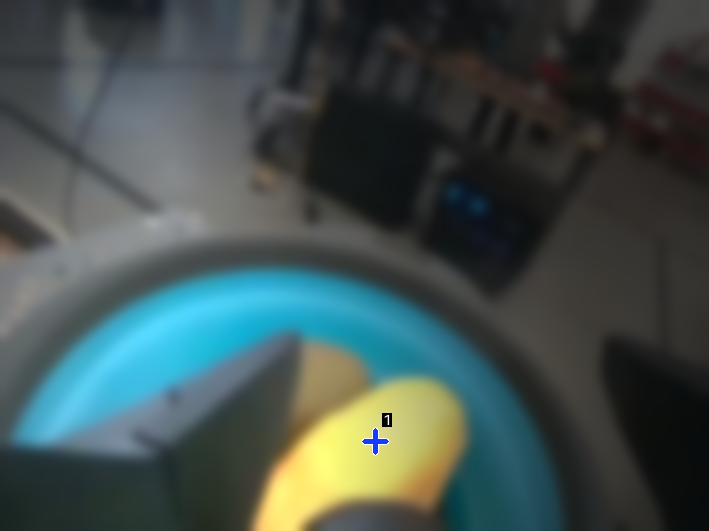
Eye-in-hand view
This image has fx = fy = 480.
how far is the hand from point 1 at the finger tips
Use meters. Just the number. 0.069
